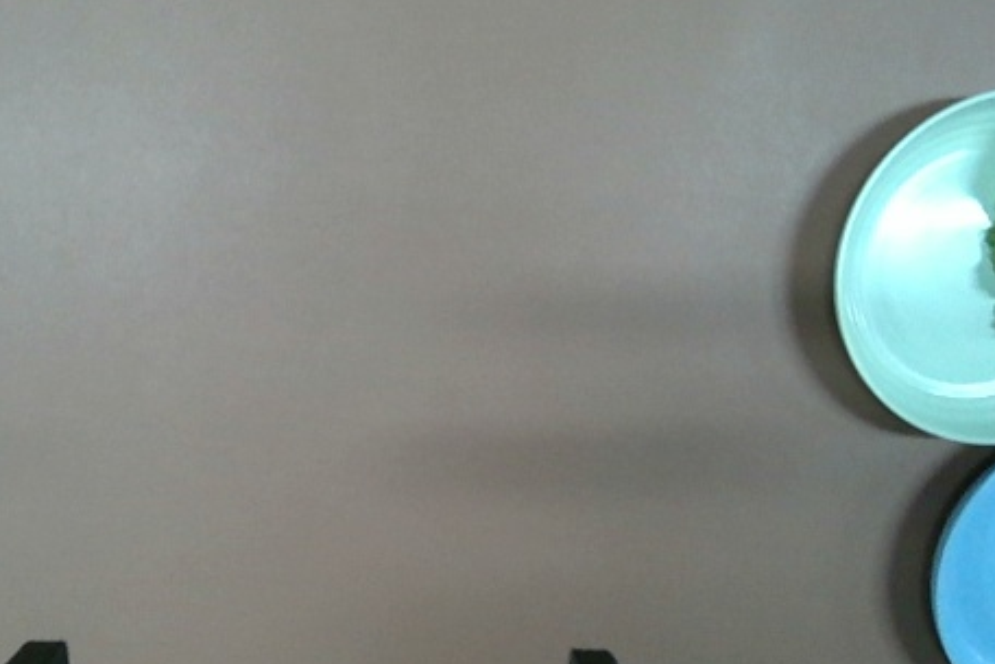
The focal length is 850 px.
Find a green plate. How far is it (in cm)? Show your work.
Position in the image: (917, 293)
Edges: (949, 108), (949, 437)
Size in the image = 437 − 108 = 329 px
Actual size ≈ 18.4 cm
Distance = focal length × actual size / size in the image = 850 × 18.4 / 329 = 47.5 cm
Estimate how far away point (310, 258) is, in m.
0.483
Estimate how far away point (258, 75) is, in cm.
46.7
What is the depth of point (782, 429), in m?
0.505
